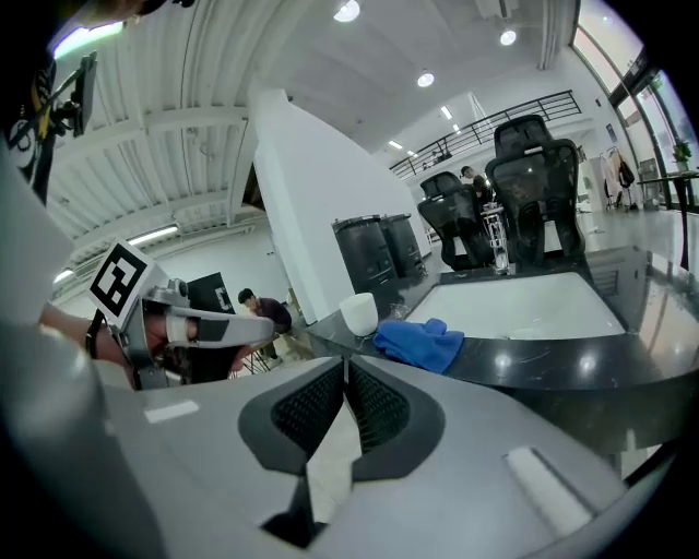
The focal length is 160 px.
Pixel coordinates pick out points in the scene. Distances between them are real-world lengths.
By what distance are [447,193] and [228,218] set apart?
3819 millimetres

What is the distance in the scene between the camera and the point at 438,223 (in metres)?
1.25

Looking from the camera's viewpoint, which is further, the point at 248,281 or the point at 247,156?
the point at 248,281

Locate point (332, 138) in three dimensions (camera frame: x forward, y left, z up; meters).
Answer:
(2.277, 0.277, 2.336)

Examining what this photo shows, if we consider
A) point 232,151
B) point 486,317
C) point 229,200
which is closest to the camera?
point 486,317

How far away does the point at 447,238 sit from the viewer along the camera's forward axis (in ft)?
4.18

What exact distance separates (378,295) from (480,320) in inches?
15.17

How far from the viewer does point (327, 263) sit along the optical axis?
3.277ft

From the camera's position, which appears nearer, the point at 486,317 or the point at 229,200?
the point at 486,317

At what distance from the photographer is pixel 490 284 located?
383 mm

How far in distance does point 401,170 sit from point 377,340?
6770 mm

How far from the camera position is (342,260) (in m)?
1.07

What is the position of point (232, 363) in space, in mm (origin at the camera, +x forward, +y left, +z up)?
(151, 132, -97)

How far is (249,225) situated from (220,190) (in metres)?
1.31

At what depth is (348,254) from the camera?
1373 mm

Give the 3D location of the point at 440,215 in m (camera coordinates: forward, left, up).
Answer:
(1.181, -0.733, 0.497)

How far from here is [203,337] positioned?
0.389 ft

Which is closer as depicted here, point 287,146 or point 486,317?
point 486,317

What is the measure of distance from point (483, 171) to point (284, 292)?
652.6 cm

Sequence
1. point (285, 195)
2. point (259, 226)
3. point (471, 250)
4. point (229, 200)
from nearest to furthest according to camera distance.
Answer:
point (285, 195) → point (471, 250) → point (229, 200) → point (259, 226)

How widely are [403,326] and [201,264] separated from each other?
446.1 centimetres

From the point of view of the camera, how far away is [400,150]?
203.21 inches

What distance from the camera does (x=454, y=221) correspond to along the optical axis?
1133 mm
